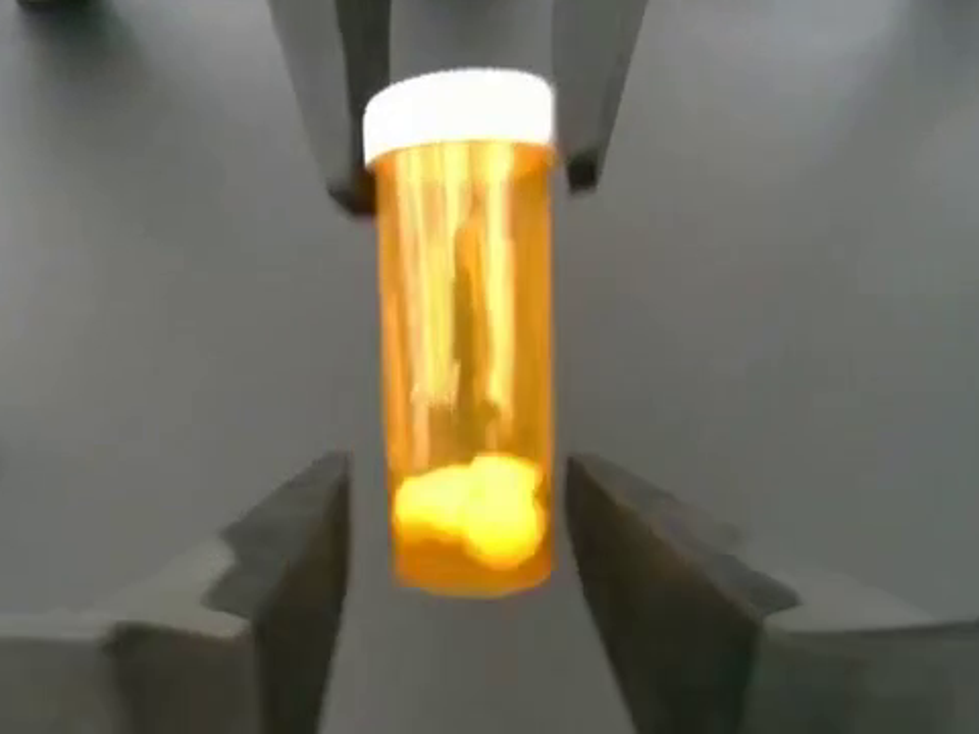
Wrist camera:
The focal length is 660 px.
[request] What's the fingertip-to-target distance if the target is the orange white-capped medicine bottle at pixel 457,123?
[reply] 58 mm
